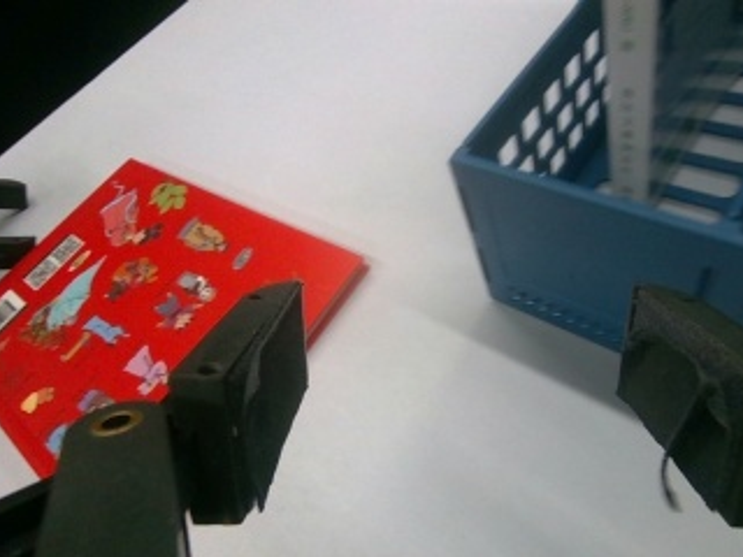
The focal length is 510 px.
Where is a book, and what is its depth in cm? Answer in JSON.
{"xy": [145, 288], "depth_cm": 29.8}
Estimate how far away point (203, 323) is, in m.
0.270
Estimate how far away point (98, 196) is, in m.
0.366
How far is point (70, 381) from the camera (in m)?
0.275
